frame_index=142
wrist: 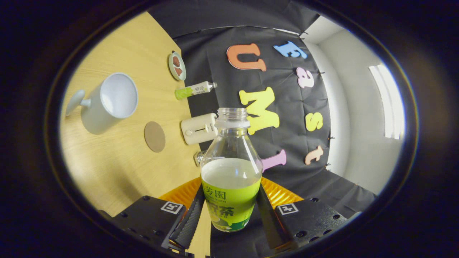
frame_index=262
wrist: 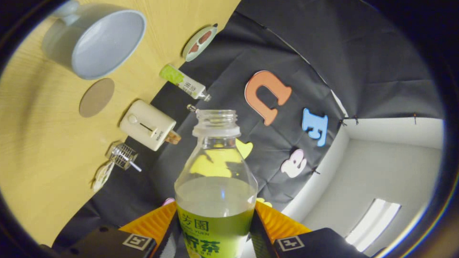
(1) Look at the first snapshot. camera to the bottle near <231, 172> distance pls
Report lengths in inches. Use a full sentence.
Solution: The z-distance from the camera to the bottle near <231, 172> is 3.5 inches.
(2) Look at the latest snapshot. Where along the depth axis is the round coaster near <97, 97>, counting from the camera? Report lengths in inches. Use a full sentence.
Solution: The round coaster near <97, 97> is at a depth of 10.5 inches.
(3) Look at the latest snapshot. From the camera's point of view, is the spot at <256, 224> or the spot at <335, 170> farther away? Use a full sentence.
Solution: Between the spot at <335, 170> and the spot at <256, 224>, the one lying at greater depth is the spot at <335, 170>.
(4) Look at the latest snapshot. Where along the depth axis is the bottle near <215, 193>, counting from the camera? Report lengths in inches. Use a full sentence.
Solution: From where the picture was taken, the bottle near <215, 193> is about 3.5 inches away.
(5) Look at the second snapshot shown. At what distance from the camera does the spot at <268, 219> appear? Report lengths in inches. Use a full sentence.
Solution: In camera coordinates, the spot at <268, 219> has a depth of 3.7 inches.
